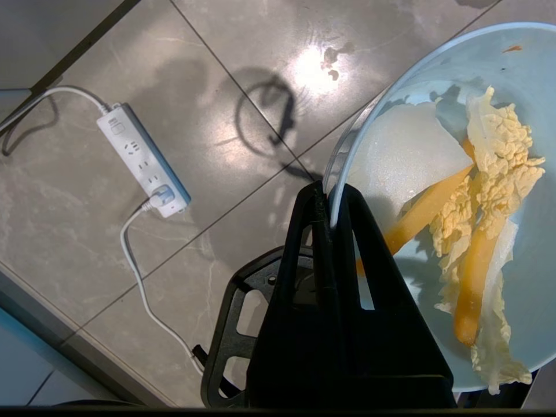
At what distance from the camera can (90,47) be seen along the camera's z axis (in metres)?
0.674

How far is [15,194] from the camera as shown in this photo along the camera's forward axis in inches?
30.01

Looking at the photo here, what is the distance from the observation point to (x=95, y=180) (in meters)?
0.754

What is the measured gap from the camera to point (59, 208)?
0.772 m

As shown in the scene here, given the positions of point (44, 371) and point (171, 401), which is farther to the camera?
point (171, 401)

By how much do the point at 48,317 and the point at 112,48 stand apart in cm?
59.2

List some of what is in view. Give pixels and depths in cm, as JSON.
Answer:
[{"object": "white power strip", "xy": [143, 159], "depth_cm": 71.1}]

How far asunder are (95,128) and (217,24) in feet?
0.973

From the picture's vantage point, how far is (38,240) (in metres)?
0.794

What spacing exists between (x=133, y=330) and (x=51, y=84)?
0.535 m

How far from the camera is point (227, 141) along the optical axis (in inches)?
28.75

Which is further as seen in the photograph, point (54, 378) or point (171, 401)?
point (171, 401)

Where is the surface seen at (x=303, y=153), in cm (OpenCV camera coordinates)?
(5.2, -10.7, 74.1)

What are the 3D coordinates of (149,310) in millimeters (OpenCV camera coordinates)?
(-283, 226, 852)

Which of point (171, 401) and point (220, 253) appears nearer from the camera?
point (220, 253)

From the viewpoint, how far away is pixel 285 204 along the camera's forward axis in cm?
77.8

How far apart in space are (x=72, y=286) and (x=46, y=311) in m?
0.091

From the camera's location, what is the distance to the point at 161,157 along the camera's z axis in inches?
28.83
